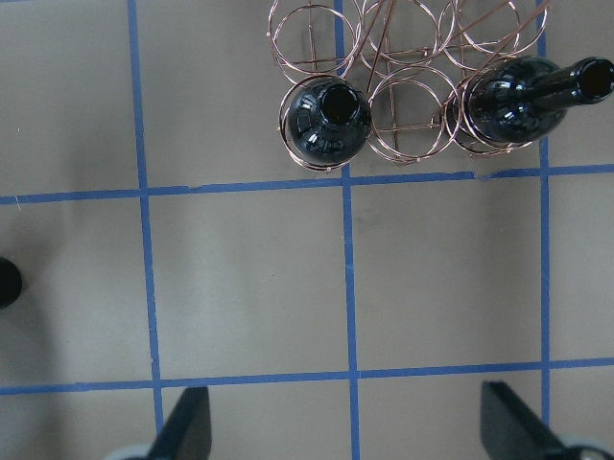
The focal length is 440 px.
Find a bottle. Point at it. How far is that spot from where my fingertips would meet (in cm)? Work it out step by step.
Where the fingertips would meet: at (342, 393), depth ≈ 16.0 cm
Bottle: at (329, 114), depth ≈ 27.7 cm
Forward = object depth − fingertip depth = 27.7 − 16.0 = 11.7 cm
Right of the fingertips ≈ 0.0 cm
Down from the fingertips ≈ -13.0 cm
Total distance = √(forward² + right² + down²) = √(11.7² + 0.0² + (-13.0)²) = 17.5 cm
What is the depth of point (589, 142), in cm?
52.8
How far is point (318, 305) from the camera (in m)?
0.543
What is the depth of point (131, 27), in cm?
51.9
